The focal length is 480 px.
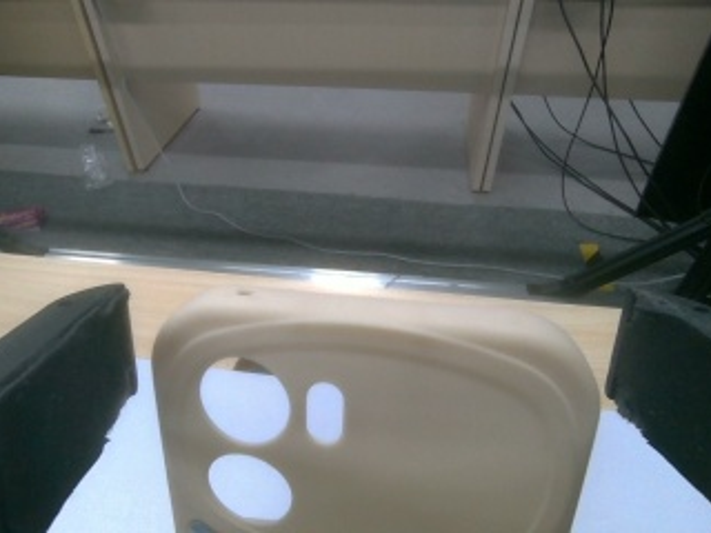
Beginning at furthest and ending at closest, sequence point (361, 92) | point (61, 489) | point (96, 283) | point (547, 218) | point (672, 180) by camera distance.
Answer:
point (361, 92), point (547, 218), point (672, 180), point (96, 283), point (61, 489)

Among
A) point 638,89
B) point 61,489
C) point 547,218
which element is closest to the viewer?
point 61,489

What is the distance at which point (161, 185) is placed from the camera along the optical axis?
1.60 m

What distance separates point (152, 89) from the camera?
1.62m

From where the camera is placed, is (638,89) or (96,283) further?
(638,89)

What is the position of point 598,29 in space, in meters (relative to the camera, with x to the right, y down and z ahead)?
(0.592, -0.579, 1.213)

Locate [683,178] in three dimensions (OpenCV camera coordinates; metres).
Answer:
(0.726, -0.195, 1.115)

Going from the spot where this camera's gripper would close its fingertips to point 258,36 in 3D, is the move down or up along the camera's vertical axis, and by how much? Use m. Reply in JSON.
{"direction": "up", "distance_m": 0.657}

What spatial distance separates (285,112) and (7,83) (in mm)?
1435

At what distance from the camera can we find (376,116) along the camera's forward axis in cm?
204.5

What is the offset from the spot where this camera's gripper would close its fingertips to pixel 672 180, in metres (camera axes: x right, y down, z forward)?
(0.710, -0.200, 1.017)

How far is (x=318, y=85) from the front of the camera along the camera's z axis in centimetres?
143.8

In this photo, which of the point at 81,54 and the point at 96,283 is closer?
the point at 96,283

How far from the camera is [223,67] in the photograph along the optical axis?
1.42 m

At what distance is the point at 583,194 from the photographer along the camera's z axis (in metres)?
1.62

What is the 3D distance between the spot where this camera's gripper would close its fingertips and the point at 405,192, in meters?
1.53

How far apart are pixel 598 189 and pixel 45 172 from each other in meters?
1.90

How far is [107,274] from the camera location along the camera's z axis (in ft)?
1.17

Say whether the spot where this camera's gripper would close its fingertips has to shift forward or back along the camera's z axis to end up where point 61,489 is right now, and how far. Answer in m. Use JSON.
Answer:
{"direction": "back", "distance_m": 0.046}

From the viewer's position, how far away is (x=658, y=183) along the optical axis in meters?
1.15

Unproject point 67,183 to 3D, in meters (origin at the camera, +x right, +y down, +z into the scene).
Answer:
(-0.995, -0.288, 1.601)

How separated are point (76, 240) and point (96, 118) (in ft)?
2.80

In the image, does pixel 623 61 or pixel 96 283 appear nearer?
pixel 96 283

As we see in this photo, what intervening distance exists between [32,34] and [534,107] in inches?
69.42

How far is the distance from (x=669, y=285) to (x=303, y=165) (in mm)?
1171

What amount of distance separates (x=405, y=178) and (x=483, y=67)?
44.7 cm

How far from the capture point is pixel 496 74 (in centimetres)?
133.7
